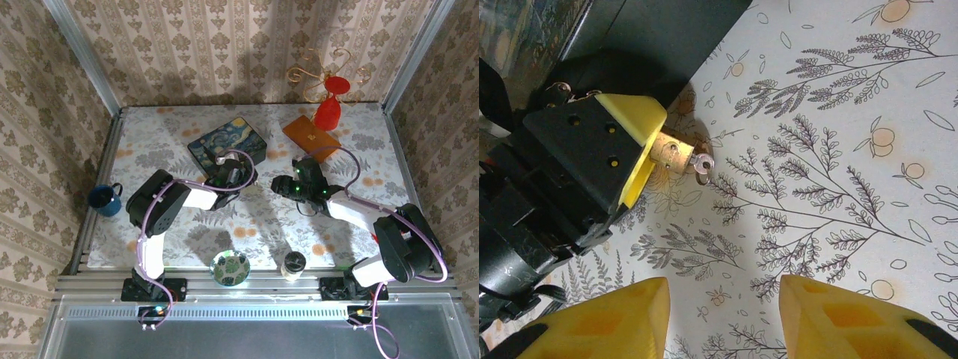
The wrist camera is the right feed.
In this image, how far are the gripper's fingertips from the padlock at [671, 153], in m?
0.107 m.
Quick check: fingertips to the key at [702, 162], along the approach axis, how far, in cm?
11.1 cm.
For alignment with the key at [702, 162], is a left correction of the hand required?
Yes.
